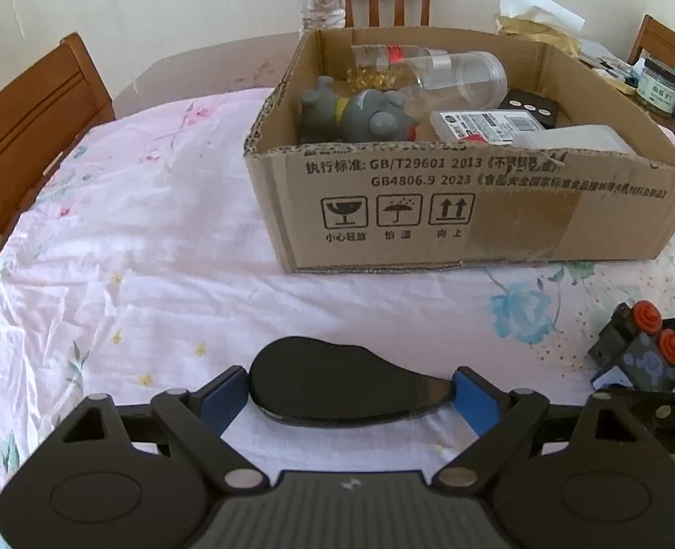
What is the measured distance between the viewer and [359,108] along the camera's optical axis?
0.648 feet

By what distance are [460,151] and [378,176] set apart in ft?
0.114

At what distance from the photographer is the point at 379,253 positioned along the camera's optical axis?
0.180 meters

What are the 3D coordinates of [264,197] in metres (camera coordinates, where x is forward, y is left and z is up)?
(0.153, 0.031, 0.033)

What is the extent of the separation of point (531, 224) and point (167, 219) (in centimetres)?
22.1

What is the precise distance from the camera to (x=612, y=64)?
435 mm

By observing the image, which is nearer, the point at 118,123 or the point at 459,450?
the point at 459,450

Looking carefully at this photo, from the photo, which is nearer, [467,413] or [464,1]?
[467,413]

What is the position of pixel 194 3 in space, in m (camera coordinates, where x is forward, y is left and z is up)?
(0.914, 0.498, 0.926)

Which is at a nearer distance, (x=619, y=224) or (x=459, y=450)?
(x=459, y=450)

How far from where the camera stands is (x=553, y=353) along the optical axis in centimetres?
15.5

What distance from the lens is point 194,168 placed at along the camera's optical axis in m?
0.263

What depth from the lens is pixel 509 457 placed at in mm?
62

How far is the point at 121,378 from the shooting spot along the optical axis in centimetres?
15.8

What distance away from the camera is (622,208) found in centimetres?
14.5

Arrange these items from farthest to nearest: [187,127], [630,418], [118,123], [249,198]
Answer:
[118,123], [187,127], [249,198], [630,418]

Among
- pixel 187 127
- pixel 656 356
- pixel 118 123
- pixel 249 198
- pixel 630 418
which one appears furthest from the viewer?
pixel 118 123

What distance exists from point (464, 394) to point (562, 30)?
1.748 ft

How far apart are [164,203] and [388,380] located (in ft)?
0.652

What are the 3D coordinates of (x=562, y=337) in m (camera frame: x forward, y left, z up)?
(0.159, -0.116, -0.032)

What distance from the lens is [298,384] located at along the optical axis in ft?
0.456

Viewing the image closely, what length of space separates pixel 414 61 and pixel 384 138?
92mm

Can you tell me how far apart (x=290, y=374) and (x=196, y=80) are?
0.441 meters
